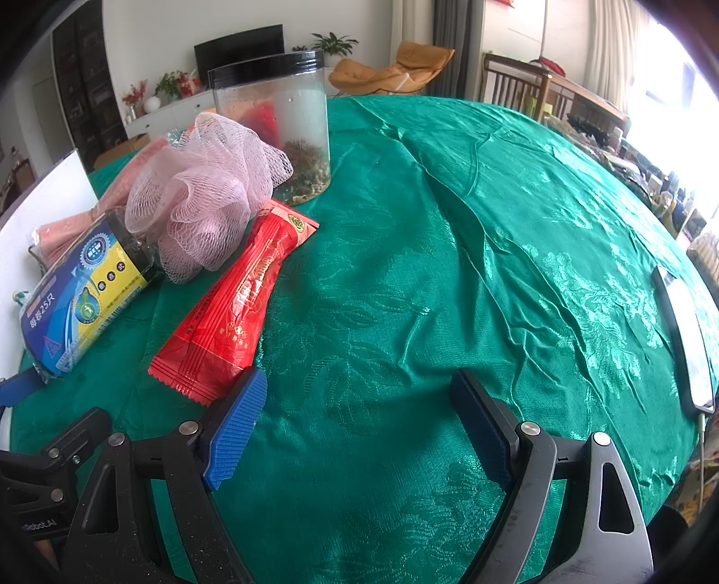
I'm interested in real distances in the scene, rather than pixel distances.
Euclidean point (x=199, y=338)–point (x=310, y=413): 55 mm
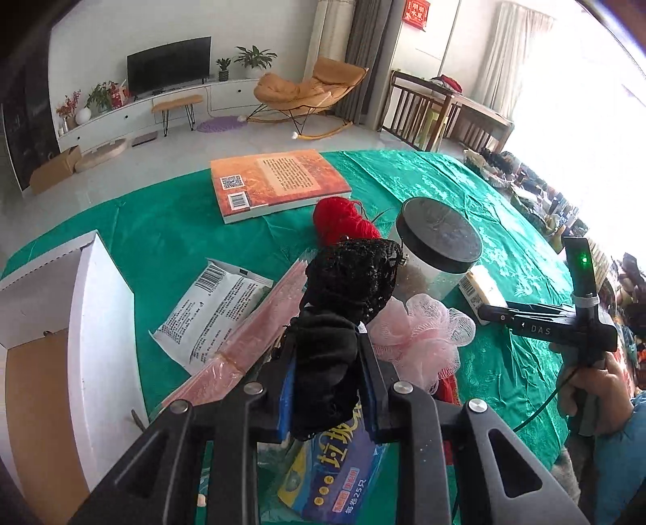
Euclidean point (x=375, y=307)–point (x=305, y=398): 63 mm
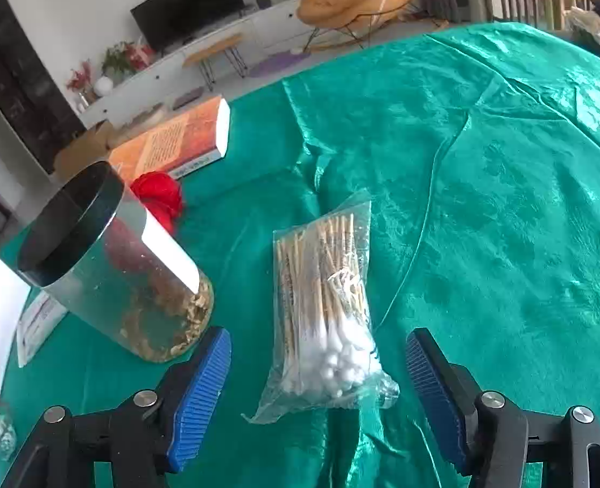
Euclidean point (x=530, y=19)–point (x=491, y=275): 2137 mm
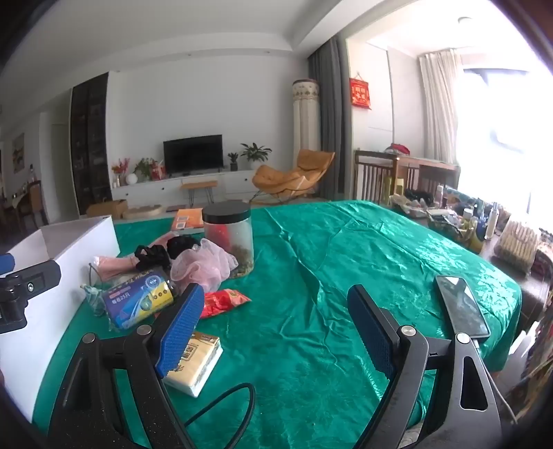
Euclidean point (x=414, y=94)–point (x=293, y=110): 1996 mm
